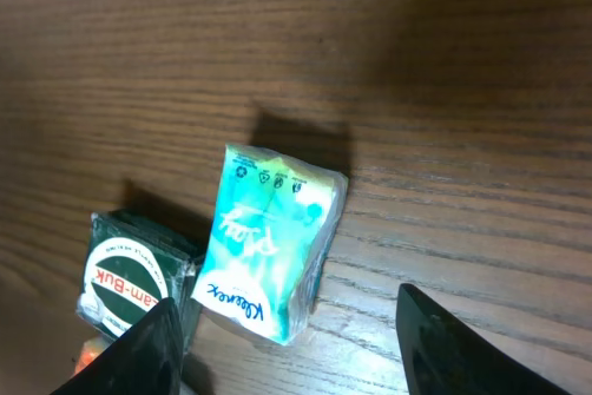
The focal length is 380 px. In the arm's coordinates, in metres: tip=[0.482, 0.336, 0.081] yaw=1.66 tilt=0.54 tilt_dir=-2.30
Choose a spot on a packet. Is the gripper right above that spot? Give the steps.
Packet: at (280, 199)
Where the gripper would land: (350, 255)
Gap right in the image ≈ -0.021 m
Gap up in the image ≈ 0.027 m
Image right, in the arm's axes = (cos(yaw), sin(yaw)) = (cos(1.66), sin(1.66)) = (-0.089, 0.996)
Image up, in the arm's axes = (-sin(yaw), cos(yaw)) = (-0.996, -0.089)
Move = gap right × image right + gap up × image up = -0.021 × (-0.089, 0.996) + 0.027 × (-0.996, -0.089) = (-0.025, -0.023) m
New position = tip + move = (0.482, 0.336) + (-0.025, -0.023) = (0.457, 0.313) m
Length of the move = √((-0.025)² + (-0.023)²) = 0.034 m
Lined up (within 0.02 m)? 0.034 ≥ 0.02, so no
